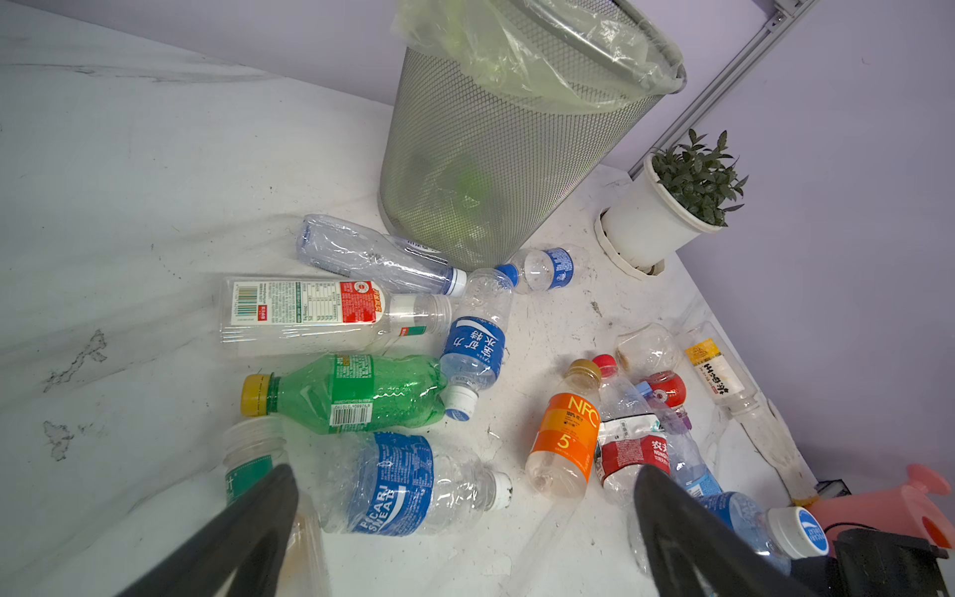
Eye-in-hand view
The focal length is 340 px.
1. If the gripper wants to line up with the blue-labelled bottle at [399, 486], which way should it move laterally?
Left.
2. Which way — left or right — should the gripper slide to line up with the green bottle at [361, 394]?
Left.
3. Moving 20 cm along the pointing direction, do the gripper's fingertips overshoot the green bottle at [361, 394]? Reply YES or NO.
YES.
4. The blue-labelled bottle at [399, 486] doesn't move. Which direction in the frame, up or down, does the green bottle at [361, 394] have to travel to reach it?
Down.
